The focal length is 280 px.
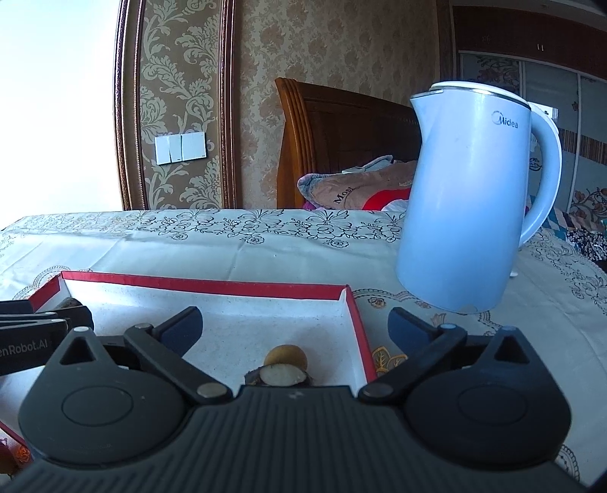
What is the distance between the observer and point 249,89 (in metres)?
0.981

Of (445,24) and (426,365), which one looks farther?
(445,24)

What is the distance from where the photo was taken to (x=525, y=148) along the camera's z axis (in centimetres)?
19.9

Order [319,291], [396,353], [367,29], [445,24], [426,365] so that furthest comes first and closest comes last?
[445,24]
[367,29]
[319,291]
[396,353]
[426,365]

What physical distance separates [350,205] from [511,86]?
10.206 ft

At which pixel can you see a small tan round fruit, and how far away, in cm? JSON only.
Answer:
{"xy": [285, 355], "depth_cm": 17.7}

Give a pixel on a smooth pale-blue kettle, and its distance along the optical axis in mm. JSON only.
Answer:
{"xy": [470, 197], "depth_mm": 230}

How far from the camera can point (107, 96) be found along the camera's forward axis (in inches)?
24.54

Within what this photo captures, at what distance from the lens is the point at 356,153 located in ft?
4.398

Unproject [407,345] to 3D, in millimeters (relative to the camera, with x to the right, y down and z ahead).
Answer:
(47, 44, 105)

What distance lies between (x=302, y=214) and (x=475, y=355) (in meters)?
0.451

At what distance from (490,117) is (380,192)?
0.803 metres

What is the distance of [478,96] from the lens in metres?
0.195

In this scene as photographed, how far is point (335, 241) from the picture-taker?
41.5 cm

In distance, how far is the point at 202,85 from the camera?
809mm

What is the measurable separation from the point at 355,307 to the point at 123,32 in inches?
36.67

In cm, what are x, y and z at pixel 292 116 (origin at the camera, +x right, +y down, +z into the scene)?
(-0.8, -48.5, 104.2)

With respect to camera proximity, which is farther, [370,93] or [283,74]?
[370,93]

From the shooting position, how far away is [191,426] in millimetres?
43
